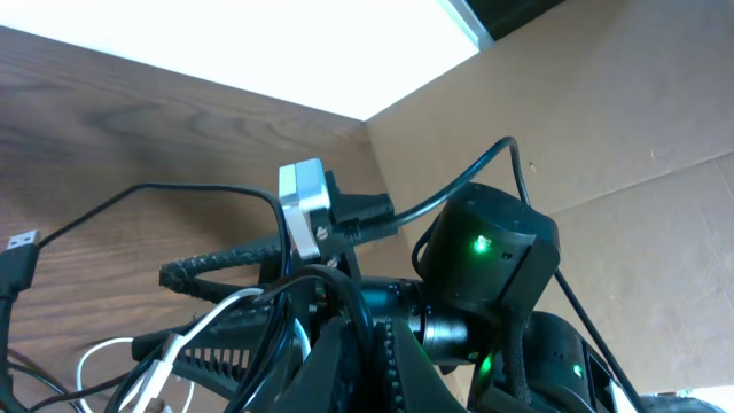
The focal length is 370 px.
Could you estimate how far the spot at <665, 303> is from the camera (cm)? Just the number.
72.5
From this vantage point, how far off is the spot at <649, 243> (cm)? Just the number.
73.4
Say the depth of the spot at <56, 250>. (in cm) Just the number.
37.4
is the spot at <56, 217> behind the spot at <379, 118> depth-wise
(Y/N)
N
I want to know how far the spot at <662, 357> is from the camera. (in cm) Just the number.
73.2
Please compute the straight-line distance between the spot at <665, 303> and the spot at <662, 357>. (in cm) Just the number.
10.9
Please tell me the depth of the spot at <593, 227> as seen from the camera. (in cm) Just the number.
78.2
